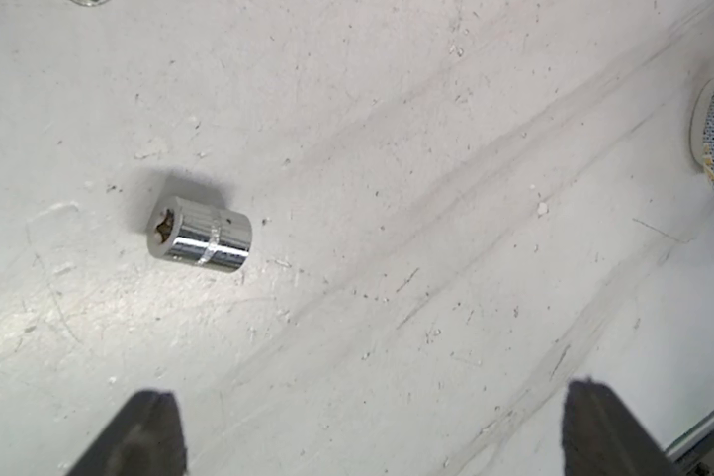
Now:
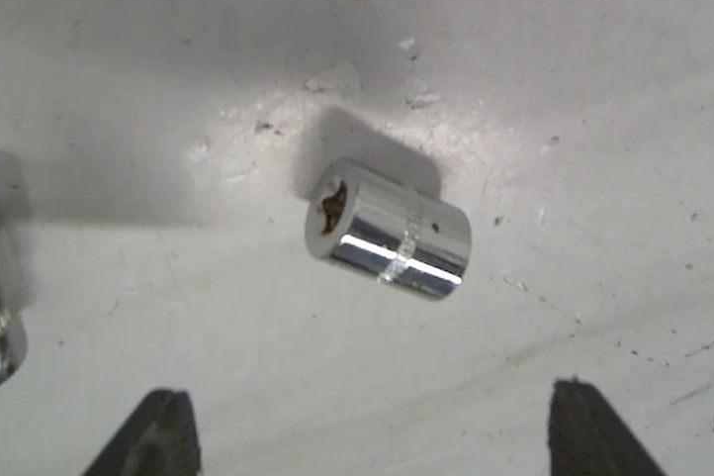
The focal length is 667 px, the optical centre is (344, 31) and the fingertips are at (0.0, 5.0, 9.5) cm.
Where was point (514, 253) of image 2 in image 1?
[278, 242]
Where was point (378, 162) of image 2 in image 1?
[187, 194]
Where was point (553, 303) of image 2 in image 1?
[308, 272]
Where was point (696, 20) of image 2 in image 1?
[348, 76]
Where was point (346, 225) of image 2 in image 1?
[176, 232]
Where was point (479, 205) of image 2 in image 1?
[251, 211]
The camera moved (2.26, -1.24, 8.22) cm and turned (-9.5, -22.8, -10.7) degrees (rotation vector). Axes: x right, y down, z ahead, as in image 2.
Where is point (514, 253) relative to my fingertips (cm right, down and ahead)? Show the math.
In image 1: (278, 242)
Lens distortion: small
With the camera's turn undone = (278, 242) rotated by (9.5, 22.8, 10.7) degrees = (518, 139)
Shift in y = 139 − 253 = -114 px
Pixels from centre = 139 − 31 = 108 px
Depth = (focal length × move down − pixels from centre × move ahead) / shift = (667 × (-1.24) − 108 × 8.22) / (-114) = (-827.08 − 887.76) / (-114) = -1714.84 / (-114) = 15.0 cm
Right of the camera ≈ 3.8 cm
Down from the camera ≈ 4.7 cm
From the fingertips = (right, down, depth) − fingertips = (3.8, 4.7, 15.0) − (0.0, 5.0, 9.5) = (3.8, -0.3, 5.5) cm
Would the fingertips close on that exact spot? no
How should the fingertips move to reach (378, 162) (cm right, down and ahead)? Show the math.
In image 1: (187, 194)
Lens distortion: small, but non-square pixels can throw off triangulation
Depth ≈ 12.3 cm
Right of the camera = (x − centre x) × depth / focal length = (378 − 344) × 12.3 / 667 = 0.6 cm
Down from the camera = (y − centre y) × depth / focal length = (162 − 31) × 12.3 / 667 = 2.4 cm
From the fingertips = (right, down, depth) − fingertips = (0.6, 2.4, 12.3) − (0.0, 5.0, 9.5) = (0.6, -2.6, 2.8) cm
Would the fingertips close on that exact spot? no
